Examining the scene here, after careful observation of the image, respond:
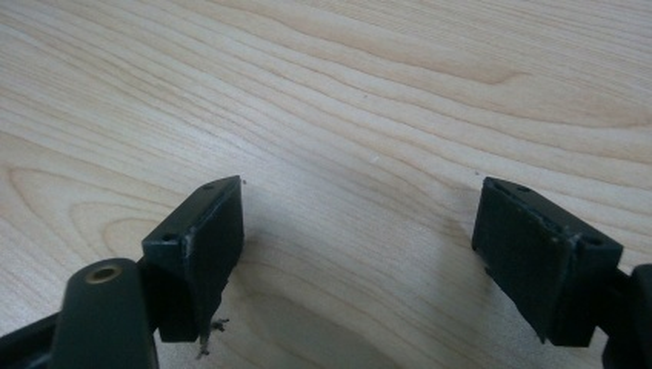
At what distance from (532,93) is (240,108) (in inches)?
4.95

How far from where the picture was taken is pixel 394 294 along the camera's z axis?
0.329ft

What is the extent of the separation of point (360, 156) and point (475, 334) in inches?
2.78

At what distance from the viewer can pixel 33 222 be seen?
11.3 cm

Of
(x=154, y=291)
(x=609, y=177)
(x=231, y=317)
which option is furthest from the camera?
(x=609, y=177)

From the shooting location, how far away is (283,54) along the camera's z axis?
15.6 cm

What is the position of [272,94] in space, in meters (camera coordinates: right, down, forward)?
(-0.023, -0.039, 0.145)

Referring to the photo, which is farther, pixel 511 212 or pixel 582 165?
pixel 582 165

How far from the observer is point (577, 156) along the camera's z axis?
0.413 feet

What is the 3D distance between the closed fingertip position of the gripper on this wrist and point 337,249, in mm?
16

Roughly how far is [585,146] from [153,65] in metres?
0.187

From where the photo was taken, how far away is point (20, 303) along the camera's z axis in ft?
0.320

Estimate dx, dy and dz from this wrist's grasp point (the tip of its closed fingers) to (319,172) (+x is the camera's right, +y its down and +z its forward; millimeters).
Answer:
(-11, -11, 14)

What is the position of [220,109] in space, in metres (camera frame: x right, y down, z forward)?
(-0.045, -0.032, 0.142)

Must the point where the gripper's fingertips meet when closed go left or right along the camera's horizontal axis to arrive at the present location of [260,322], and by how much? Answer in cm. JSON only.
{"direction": "left", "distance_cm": 2.8}

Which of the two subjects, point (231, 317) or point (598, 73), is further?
point (598, 73)

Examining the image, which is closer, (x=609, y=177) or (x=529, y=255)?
(x=529, y=255)

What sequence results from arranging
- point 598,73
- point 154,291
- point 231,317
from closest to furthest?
point 154,291 < point 231,317 < point 598,73

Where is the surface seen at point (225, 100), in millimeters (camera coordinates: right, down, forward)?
(-43, -36, 144)

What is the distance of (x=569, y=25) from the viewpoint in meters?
0.161

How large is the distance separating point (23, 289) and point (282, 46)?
13.3cm

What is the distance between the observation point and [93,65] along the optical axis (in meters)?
0.155

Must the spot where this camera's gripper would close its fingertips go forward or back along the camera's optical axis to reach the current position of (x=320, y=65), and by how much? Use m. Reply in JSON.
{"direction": "forward", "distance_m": 0.040}

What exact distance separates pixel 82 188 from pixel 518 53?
193 millimetres

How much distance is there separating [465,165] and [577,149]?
44mm

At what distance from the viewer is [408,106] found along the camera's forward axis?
14.1 cm

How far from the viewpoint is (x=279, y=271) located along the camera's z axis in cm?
10.6
